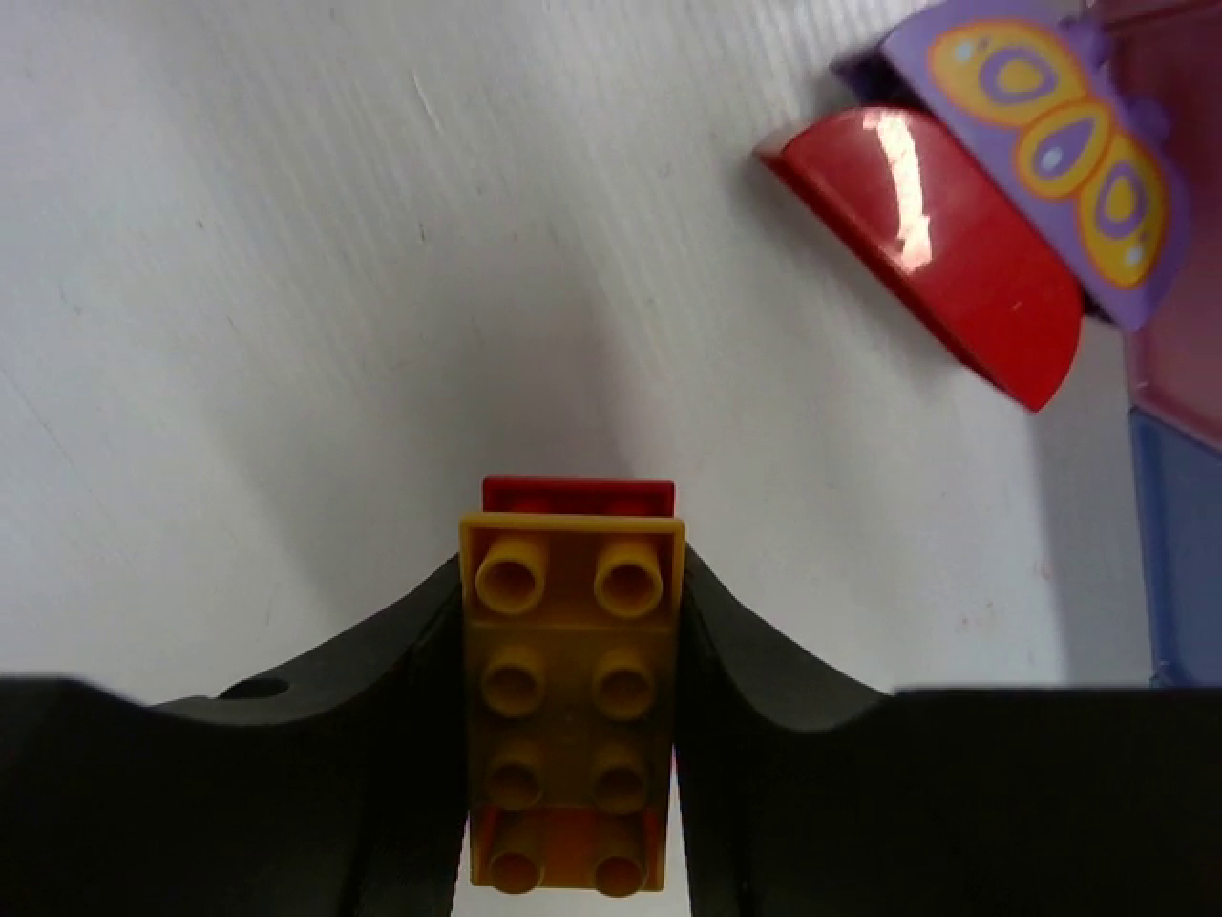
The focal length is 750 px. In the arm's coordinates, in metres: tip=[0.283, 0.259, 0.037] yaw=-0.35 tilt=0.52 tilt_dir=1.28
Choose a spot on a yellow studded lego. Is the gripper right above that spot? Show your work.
Yellow studded lego: pixel (569, 597)
Where the gripper would land: (579, 552)
Gap right in the image ≈ 0.001 m
Gap up in the image ≈ 0.012 m (measured parallel to the ground, though from here the point appears below the landing spot)
Image right, in the arm's axes = (cos(yaw), sin(yaw)) = (cos(-0.35), sin(-0.35)) = (0.939, -0.343)
Image up, in the arm's axes = (-sin(yaw), cos(yaw)) = (0.343, 0.939)
Move = gap right × image right + gap up × image up = 0.001 × (0.939, -0.343) + 0.012 × (0.343, 0.939) = (0.005, 0.011) m
Target = tip + move = (0.283, 0.259) + (0.005, 0.011) = (0.288, 0.270) m
Distance to move = √(0.005² + 0.011²) = 0.012 m
Lined up (within 0.02 m)? 0.012 < 0.02, so yes
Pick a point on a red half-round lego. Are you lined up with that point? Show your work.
Red half-round lego: pixel (888, 180)
Where the gripper would land: (579, 552)
Gap right in the image ≈ 0.049 m
Gap up in the image ≈ 0.069 m
Image right, in the arm's axes = (cos(yaw), sin(yaw)) = (cos(-0.35), sin(-0.35)) = (0.939, -0.343)
Image up, in the arm's axes = (-sin(yaw), cos(yaw)) = (0.343, 0.939)
Move = gap right × image right + gap up × image up = 0.049 × (0.939, -0.343) + 0.069 × (0.343, 0.939) = (0.070, 0.048) m
Target = tip + move = (0.283, 0.259) + (0.070, 0.048) = (0.353, 0.307) m
Distance to move = √(0.070² + 0.048²) = 0.085 m
Lined up (within 0.02 m)? 0.085 ≥ 0.02, so no
